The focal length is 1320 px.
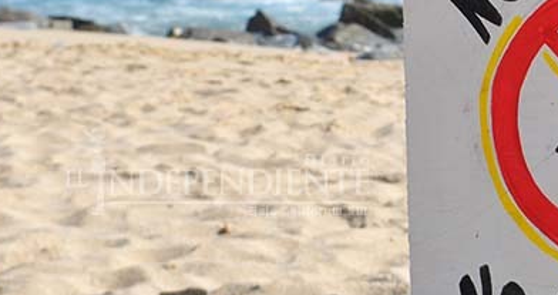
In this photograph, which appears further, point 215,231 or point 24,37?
point 24,37

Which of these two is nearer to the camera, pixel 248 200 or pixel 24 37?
pixel 248 200

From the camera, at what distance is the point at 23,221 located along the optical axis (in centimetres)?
437

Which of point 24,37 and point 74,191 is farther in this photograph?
point 24,37

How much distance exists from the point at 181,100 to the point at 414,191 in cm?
507

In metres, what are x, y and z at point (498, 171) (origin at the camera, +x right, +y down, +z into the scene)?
(0.25, 0.03, 1.51)

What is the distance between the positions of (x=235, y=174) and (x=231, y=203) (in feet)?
1.35

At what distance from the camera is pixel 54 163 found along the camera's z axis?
5.17 metres

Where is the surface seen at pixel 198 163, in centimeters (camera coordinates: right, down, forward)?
(-31, 6, 512)

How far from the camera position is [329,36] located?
472 inches

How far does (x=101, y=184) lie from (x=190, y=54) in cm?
456

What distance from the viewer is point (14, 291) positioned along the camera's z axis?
3.70m

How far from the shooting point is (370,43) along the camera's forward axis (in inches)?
466

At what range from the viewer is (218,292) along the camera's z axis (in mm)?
3652

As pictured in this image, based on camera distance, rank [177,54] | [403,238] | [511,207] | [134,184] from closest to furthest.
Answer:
[511,207] → [403,238] → [134,184] → [177,54]

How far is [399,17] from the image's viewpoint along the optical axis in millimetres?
12911

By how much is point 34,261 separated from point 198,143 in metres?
1.58

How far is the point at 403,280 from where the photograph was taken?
367 cm

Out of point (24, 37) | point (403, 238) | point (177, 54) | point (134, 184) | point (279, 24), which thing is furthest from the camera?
point (279, 24)

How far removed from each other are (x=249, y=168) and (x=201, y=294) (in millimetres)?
1443

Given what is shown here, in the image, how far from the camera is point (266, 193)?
4.67 m

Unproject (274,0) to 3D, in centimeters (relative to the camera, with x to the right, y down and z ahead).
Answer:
(-7, -195, 1762)

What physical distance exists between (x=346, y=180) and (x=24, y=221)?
119 cm
